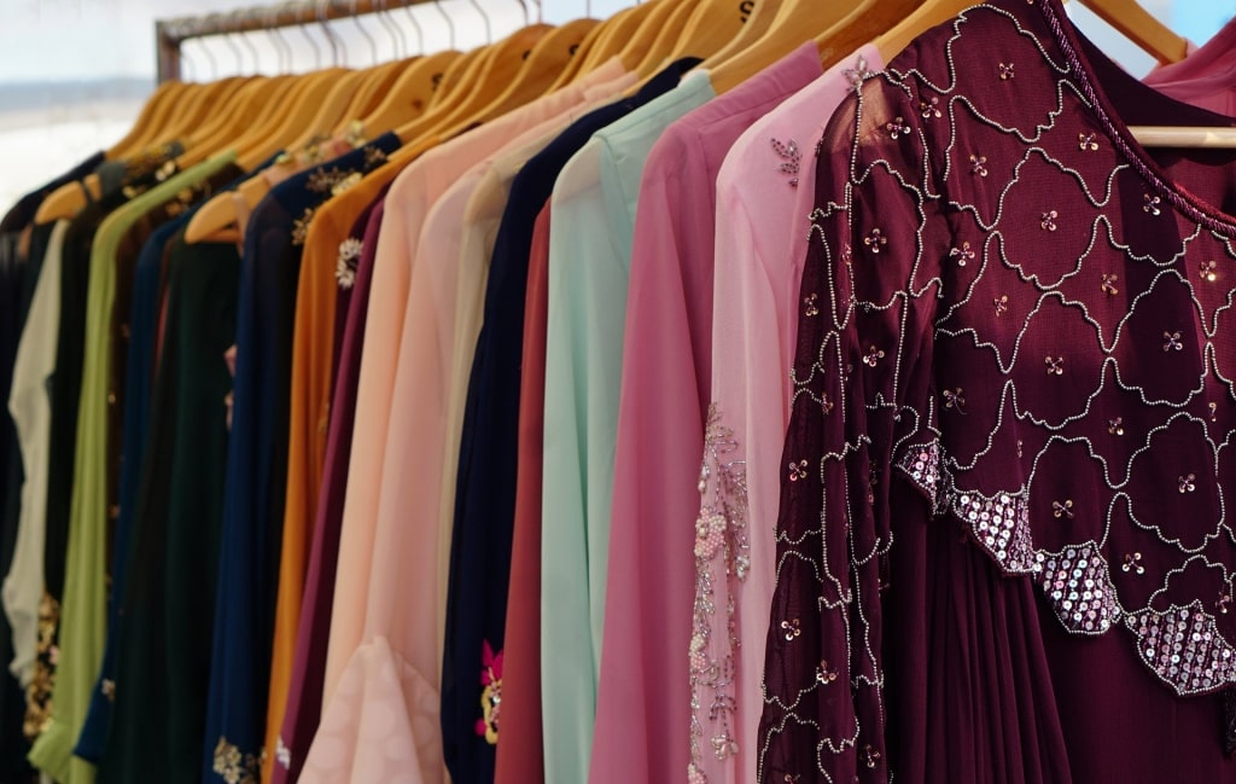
nearer item, the hanging garment located at (139, 430) vs the beaded floral motif located at (717, 596): The beaded floral motif
grip width for the sequin embellishment located at (1079, 587): 0.07 metres
the navy blue dress located at (260, 460) or the sequin embellishment located at (1079, 587) in front: The sequin embellishment
3D dist the sequin embellishment located at (1079, 587) to the pink floral embroidery located at (490, 694): 0.50 metres
physically larger of the pink floral embroidery located at (490, 694), the beaded floral motif located at (717, 596): The beaded floral motif
